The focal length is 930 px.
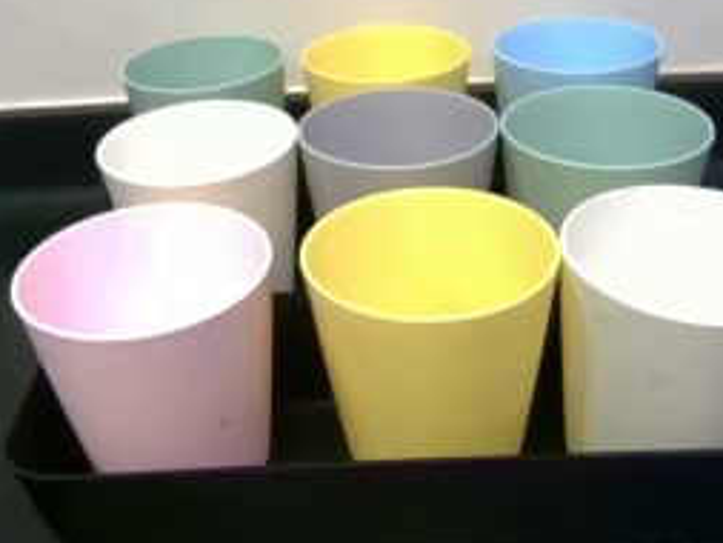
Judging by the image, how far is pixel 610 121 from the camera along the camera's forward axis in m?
0.365

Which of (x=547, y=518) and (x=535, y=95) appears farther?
(x=535, y=95)

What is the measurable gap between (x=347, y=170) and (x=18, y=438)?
0.139 metres

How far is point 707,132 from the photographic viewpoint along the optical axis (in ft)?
1.082

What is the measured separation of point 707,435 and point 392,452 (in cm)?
9.1

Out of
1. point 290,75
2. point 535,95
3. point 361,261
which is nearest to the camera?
point 361,261

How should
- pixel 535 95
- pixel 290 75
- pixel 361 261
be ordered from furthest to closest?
pixel 290 75 > pixel 535 95 > pixel 361 261

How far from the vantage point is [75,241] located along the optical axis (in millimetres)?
276

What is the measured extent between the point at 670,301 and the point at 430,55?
18.1 centimetres

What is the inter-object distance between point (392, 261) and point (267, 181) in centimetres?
6.3

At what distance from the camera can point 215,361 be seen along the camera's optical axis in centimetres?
25.4

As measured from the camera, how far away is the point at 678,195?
11.19 inches

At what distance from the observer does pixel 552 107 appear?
36.6 cm

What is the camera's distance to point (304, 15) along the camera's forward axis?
464mm

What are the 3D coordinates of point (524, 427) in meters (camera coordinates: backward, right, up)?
(-0.299, 0.053, -0.050)

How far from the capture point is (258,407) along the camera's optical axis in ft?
0.925

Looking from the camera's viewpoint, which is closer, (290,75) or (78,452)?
(78,452)

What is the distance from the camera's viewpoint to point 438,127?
1.204 feet

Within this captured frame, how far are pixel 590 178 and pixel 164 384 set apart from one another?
6.24 inches

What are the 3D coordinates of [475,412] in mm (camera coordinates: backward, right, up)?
(-266, 33, -41)

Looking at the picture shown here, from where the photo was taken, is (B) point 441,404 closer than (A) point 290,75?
Yes

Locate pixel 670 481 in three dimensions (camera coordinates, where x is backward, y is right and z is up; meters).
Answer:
(-0.264, 0.089, -0.060)

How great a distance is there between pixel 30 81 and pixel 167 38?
7.8cm
